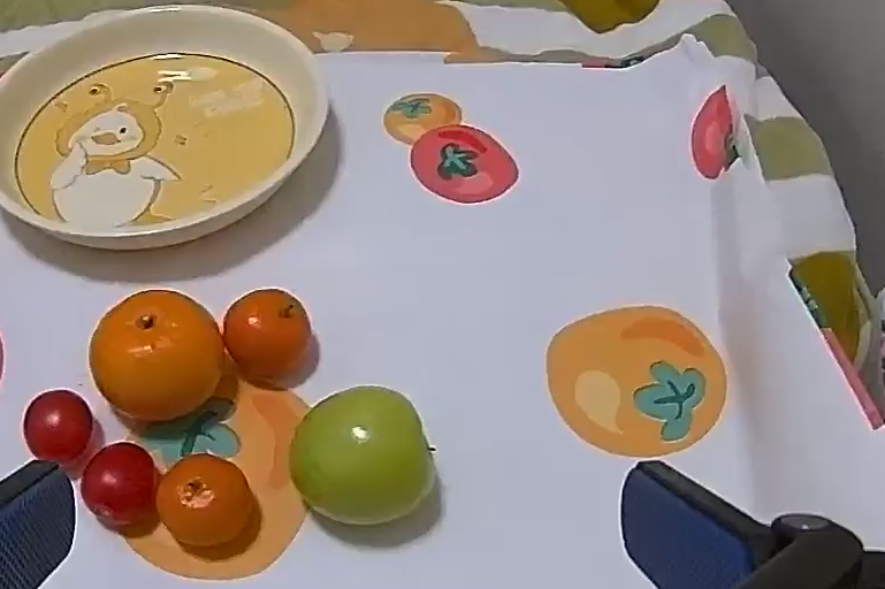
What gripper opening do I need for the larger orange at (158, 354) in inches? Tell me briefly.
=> Probably around 2 inches.
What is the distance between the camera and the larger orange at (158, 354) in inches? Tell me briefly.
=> 14 inches.
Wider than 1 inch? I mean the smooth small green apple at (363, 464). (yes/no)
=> yes
